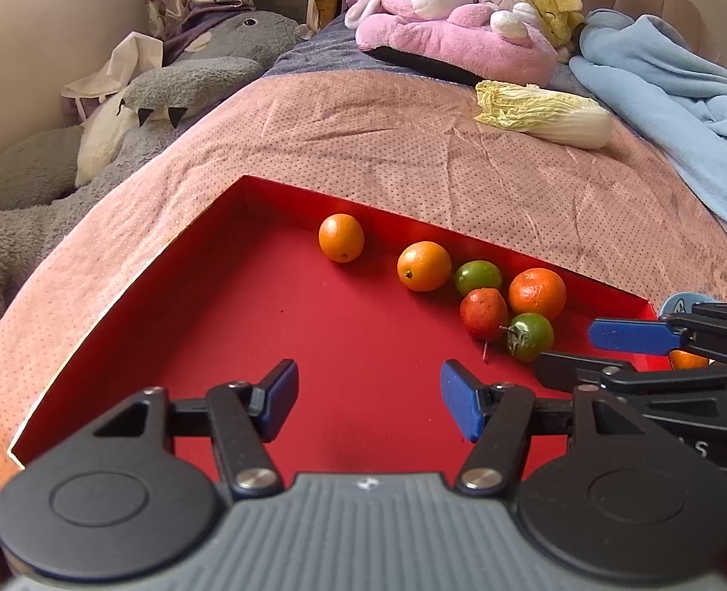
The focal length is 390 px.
Which has the larger distance to the camera, the green fruit at [478, 277] or the napa cabbage at [545, 113]? Answer in a sentence. Answer: From the camera's viewpoint, the farther of the green fruit at [478, 277] and the napa cabbage at [545, 113] is the napa cabbage.
Depth reading at the mandarin at [537, 293] in centimetres? Answer in a sentence. Answer: In camera coordinates, the mandarin at [537, 293] has a depth of 23 centimetres.
How distant is the stem at [485, 351] from the green fruit at [478, 277] in centimetres? Answer in a sentence. Answer: In the real scene, the green fruit at [478, 277] and the stem at [485, 351] are separated by 5 centimetres, point to point.
What's the depth to the grey plush at [104, 126] in centimetres? Answer in a sentence. Answer: The distance from the camera to the grey plush at [104, 126] is 68 centimetres.
Checking: how far is the red fruit at [483, 313] from my camera right now in centimetres? Answer in a sentence. Answer: The red fruit at [483, 313] lies at roughly 22 centimetres from the camera.
Estimate the camera's range to the stem at [485, 351]. Report lengths in centimetres. Answer in a sentence. Answer: From where the picture was taken, the stem at [485, 351] is about 23 centimetres away.
